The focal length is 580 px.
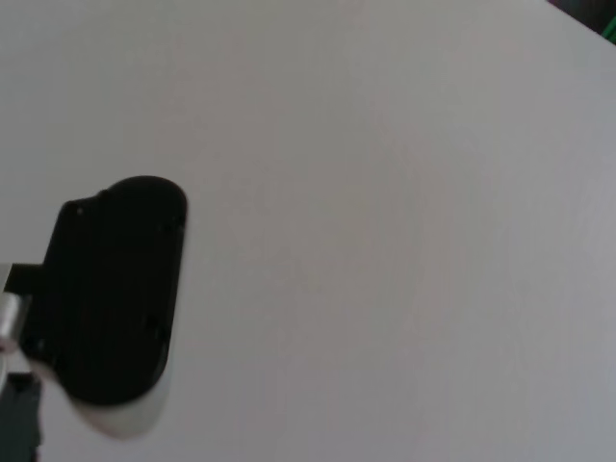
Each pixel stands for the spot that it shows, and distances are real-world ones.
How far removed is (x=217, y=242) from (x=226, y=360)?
0.13m

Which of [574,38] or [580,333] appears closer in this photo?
[580,333]

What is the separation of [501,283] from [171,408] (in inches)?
14.87

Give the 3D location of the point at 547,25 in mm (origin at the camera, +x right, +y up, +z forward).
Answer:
(373, 332, 945)

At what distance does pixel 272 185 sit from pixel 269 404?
0.806 ft

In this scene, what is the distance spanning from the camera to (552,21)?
0.95 meters

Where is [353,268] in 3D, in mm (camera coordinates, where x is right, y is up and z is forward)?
(42, -38, 626)

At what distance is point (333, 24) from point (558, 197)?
39.3 centimetres

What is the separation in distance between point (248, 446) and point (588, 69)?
75.5 cm

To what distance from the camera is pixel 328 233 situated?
64.2cm

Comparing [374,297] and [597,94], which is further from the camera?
[597,94]

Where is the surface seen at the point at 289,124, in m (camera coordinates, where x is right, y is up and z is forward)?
(-0.031, 0.133, 0.717)

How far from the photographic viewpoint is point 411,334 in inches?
23.75

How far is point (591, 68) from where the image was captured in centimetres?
90.4

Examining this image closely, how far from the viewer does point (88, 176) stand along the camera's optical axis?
0.62m

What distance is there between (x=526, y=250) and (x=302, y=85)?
1.144 feet

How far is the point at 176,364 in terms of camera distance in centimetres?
53.7

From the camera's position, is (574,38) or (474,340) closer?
(474,340)

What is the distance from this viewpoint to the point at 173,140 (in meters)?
0.67

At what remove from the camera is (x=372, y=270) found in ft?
2.07

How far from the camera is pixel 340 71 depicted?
31.16 inches
